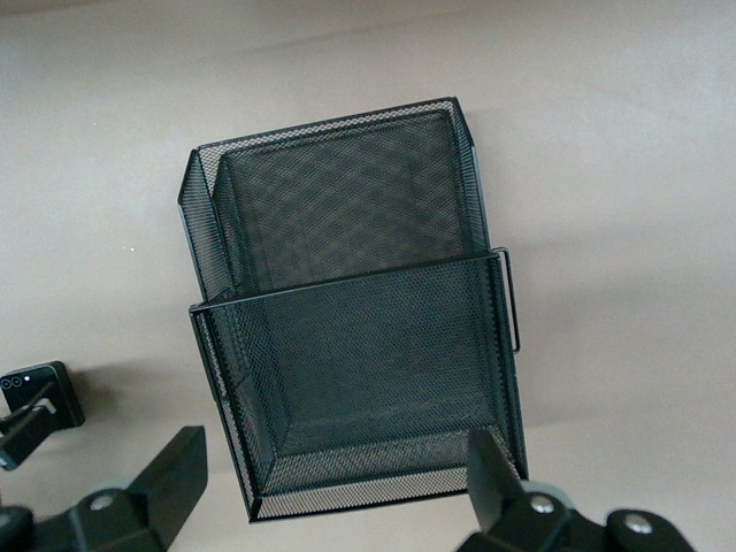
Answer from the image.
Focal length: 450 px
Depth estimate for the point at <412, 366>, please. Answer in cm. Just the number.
50.8

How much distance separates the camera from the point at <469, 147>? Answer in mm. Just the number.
351

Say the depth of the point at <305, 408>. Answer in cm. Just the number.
52.4

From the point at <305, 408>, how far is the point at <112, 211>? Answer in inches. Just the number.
12.3

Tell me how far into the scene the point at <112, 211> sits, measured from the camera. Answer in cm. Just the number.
49.4

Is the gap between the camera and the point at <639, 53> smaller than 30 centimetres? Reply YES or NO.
NO

